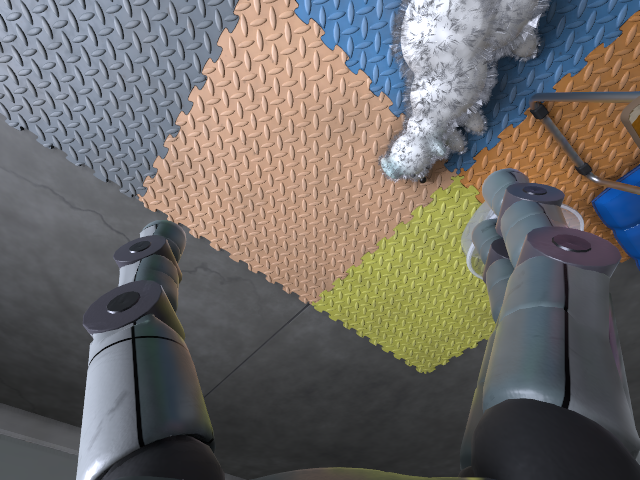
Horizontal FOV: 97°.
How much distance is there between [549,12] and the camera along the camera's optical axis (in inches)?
20.89

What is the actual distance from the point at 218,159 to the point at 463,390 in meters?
1.31

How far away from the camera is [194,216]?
2.519 ft

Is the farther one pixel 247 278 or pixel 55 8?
pixel 247 278

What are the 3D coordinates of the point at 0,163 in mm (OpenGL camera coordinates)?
(-798, 191, -704)

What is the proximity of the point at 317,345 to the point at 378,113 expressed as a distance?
2.675ft

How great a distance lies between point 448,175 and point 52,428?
201.7 cm

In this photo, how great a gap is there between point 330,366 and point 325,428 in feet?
1.63

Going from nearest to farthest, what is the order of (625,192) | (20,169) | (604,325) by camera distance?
(604,325)
(625,192)
(20,169)

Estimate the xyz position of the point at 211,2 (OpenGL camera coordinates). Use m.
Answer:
(-0.203, 0.445, -0.528)

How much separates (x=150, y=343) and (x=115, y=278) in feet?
3.40

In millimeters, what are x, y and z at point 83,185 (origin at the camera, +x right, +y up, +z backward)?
(-614, 142, -733)

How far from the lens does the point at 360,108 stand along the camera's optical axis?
2.044 feet

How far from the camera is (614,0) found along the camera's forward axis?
52.0 centimetres

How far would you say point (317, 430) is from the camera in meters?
1.40

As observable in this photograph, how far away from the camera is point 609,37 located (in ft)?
1.81

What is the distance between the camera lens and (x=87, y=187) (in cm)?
73.5

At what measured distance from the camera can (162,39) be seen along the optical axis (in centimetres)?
55.8

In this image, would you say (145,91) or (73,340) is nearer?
(145,91)

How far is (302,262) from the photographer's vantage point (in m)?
0.85

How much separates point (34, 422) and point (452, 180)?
2039 millimetres

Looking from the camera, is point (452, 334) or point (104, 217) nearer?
point (104, 217)

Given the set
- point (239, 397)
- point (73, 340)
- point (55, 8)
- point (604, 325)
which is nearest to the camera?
point (604, 325)
